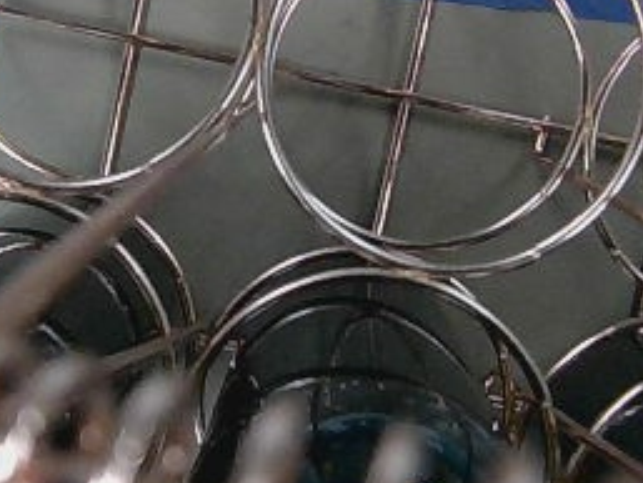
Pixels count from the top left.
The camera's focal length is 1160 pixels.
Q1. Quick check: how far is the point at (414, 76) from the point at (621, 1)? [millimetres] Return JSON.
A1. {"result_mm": 68}

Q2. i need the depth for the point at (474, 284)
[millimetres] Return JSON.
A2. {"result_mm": 363}

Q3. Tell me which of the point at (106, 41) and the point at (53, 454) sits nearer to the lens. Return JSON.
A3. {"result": "point at (53, 454)"}

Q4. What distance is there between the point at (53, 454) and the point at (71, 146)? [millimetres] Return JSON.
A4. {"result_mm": 225}

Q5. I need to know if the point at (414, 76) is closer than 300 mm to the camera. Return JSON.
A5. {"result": false}

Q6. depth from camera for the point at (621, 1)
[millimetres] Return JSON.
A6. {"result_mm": 357}

